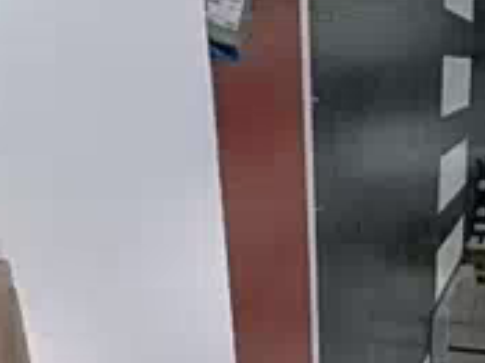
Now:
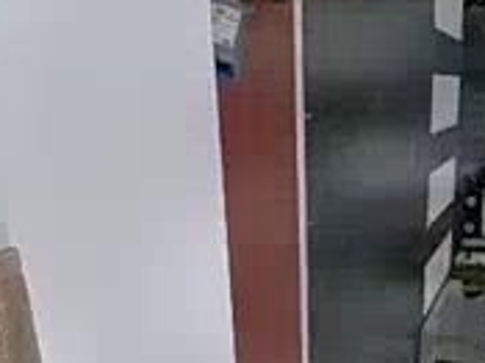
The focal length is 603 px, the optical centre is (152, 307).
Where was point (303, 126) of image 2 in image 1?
[310, 110]
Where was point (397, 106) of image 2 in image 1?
[407, 89]
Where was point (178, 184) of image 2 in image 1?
[169, 158]
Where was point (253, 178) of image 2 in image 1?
[260, 164]
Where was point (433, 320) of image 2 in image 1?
[445, 306]
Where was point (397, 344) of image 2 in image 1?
[409, 331]
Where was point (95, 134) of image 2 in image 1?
[77, 104]
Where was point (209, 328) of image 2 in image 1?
[205, 309]
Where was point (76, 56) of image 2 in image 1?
[54, 21]
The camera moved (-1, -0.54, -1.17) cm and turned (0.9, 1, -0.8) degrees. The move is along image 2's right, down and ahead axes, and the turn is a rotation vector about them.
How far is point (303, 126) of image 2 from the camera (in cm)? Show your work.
In image 1: (310, 110)
Lens distortion: small
With the camera's turn undone = (310, 110) rotated by (-0.9, -1, 0.8) degrees = (301, 123)
Shift in y = 123 − 126 = -3 px, too small to triangulate
Depth ≈ 282.1 cm
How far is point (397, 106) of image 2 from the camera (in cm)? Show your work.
In image 1: (407, 89)
Lens distortion: small
With the camera's turn undone = (407, 89) rotated by (-0.9, -1, 0.8) degrees = (396, 105)
Shift in x = 396 − 397 = -1 px, too small to triangulate
Depth ≈ 444.6 cm
